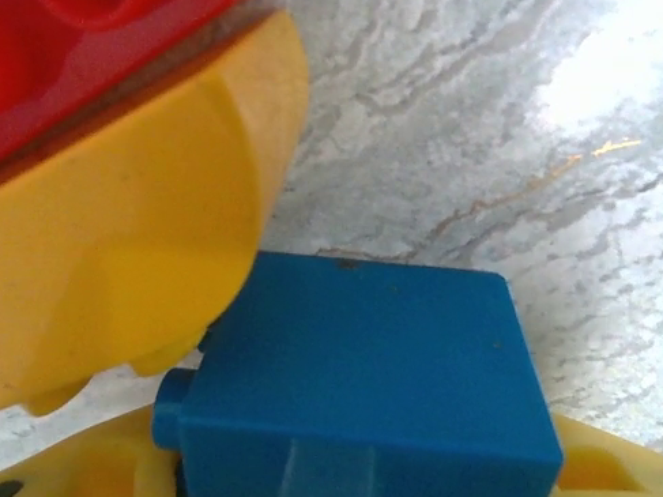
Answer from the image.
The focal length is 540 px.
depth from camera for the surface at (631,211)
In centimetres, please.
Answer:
7.1cm
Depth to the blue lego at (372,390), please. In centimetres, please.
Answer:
6.0cm
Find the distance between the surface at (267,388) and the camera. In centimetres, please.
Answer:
6.0cm
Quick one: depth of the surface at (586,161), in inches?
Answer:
2.7in
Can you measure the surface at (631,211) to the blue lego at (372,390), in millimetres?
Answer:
43mm
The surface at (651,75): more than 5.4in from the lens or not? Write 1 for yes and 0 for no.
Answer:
0
